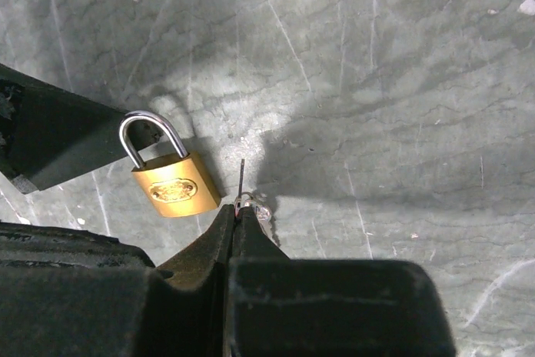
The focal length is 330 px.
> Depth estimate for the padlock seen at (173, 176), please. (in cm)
Looks like 16.1 centimetres.
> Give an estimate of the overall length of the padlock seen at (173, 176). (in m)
About 0.057 metres, I think.
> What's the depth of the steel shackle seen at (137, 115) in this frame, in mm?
Around 154 millimetres.
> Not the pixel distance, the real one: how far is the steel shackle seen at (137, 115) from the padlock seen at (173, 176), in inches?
Around 1.3 inches, point to point.
